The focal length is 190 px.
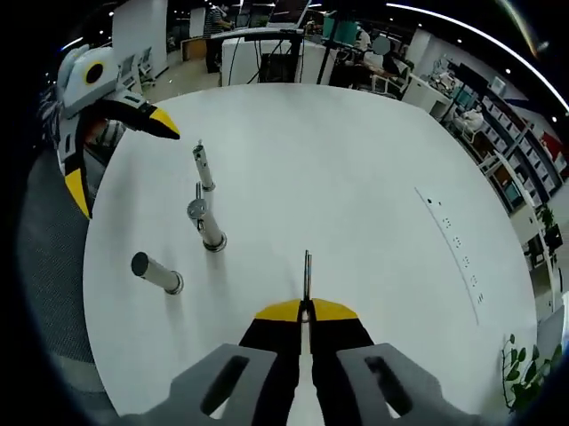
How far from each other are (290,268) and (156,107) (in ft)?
0.79

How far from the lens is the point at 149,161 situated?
9.24 inches

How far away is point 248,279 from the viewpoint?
0.580ft

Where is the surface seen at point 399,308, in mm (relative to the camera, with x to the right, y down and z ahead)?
(123, 109, 181)

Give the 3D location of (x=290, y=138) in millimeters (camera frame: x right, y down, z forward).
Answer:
(-10, -137, 305)

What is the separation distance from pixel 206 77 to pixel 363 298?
11.397 feet

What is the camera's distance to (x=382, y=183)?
28.5 cm

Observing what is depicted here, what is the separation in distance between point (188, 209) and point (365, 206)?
0.717ft

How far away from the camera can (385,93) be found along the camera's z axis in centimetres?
184.5

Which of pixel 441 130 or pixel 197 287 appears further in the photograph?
pixel 441 130

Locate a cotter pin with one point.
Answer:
(307,271)

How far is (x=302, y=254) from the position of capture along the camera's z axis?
0.657 feet

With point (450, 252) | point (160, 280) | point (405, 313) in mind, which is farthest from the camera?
point (450, 252)

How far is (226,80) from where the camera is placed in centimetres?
141.2

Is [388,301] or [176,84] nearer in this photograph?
[388,301]

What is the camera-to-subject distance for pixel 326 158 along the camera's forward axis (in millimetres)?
291

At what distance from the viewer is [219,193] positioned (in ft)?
0.73

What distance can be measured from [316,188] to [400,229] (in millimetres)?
136
